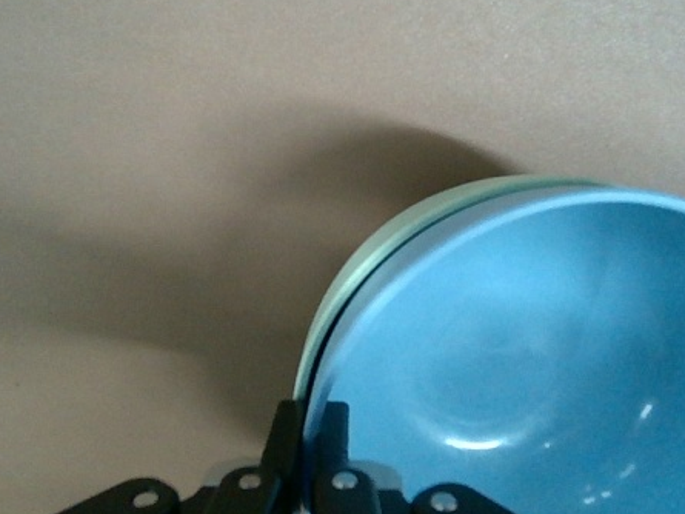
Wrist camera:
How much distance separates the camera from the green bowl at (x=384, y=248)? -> About 15.4 centimetres
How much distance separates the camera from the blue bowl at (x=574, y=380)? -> About 19.2 centimetres
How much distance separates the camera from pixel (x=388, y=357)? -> About 18.2 centimetres
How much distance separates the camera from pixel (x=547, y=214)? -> About 16.4 centimetres
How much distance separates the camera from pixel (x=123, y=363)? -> About 21.6 centimetres
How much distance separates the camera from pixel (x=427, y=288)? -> About 17.8 centimetres
